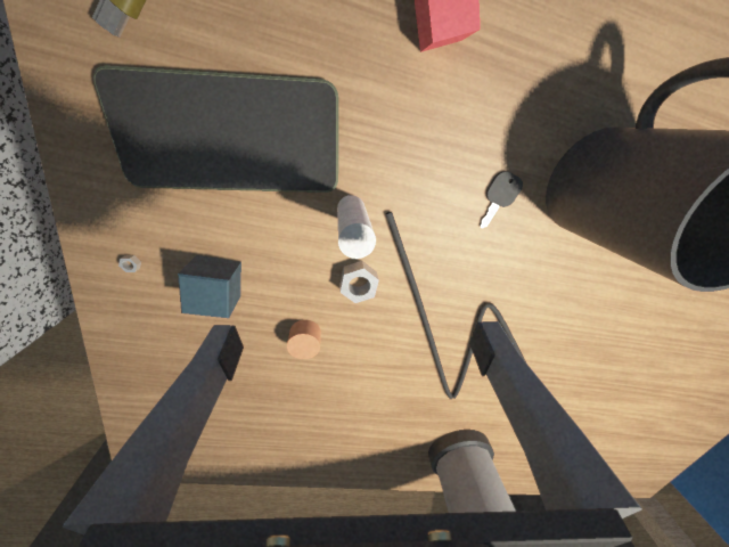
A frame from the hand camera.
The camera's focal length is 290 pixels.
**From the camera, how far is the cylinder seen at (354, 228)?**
18.0 cm.

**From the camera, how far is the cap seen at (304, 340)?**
28.2 cm.

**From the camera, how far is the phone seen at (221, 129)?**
20.7 cm.

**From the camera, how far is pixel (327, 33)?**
19.4 cm.

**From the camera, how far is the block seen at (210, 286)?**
23.1 cm.

